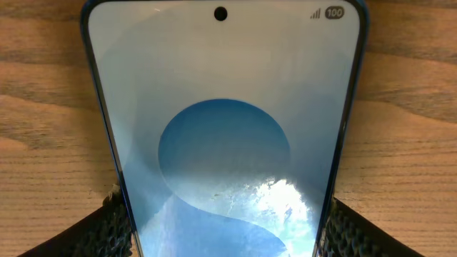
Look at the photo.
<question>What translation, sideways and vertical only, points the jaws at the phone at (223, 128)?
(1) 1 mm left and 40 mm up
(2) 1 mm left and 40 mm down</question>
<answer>1</answer>
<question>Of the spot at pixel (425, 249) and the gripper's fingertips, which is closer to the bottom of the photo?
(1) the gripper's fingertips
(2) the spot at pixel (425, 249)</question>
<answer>2</answer>
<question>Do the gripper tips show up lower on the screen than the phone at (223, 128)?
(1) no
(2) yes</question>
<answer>2</answer>
